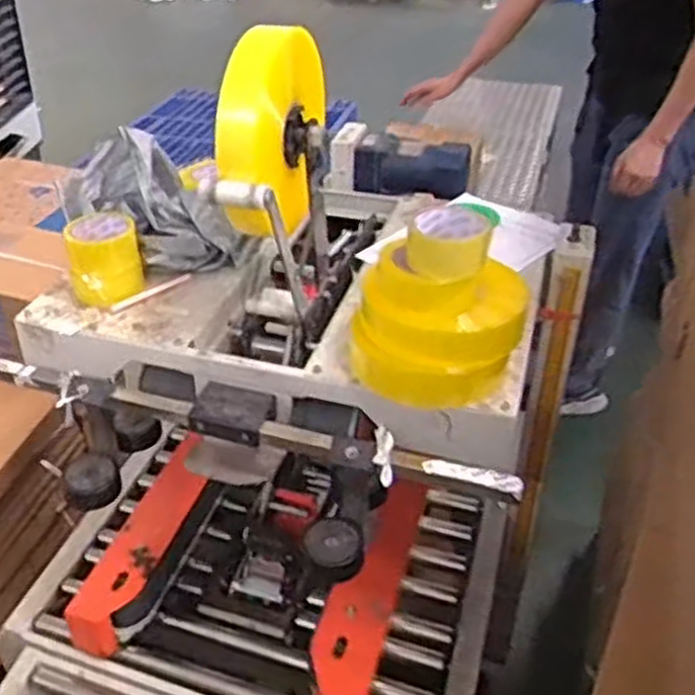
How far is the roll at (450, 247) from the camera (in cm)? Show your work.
Edge pixels: (405, 242), (490, 242)
True span ~ 9.8 cm
Span in the image = 490 - 405 = 85 px
Focal length ~ 800 px
Distance = focal length * true span / span in the image = 800 * 9.8 / 85 = 92.2 cm
